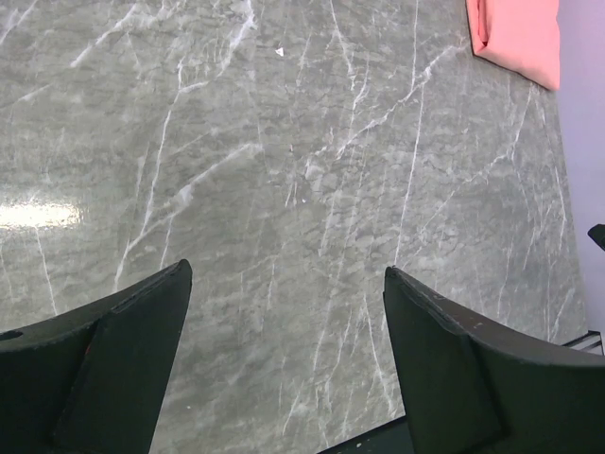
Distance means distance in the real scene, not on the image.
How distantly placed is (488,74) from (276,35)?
1.254 feet

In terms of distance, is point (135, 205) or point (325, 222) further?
point (325, 222)

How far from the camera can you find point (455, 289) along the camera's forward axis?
0.494 meters

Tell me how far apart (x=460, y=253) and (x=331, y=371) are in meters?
0.253

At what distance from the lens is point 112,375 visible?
0.293 feet

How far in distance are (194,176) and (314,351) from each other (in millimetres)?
207

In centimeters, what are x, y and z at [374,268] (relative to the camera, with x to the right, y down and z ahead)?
(8.5, 4.4, 42.6)

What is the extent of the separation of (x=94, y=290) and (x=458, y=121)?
0.504 meters

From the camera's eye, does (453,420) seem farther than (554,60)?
No

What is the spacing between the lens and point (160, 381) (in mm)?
120

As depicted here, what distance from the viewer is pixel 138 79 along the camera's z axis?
12.27 inches

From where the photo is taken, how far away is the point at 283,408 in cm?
35.2

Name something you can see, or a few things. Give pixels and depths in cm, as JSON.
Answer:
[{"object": "red shirt", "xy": [520, 38], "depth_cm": 59.9}]

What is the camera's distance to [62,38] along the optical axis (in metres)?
0.286

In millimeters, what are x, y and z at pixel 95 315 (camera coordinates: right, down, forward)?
(-50, 21, 89)

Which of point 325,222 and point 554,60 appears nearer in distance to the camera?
point 325,222

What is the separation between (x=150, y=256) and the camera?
30.4 centimetres

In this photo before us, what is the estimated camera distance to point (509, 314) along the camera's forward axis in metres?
0.554
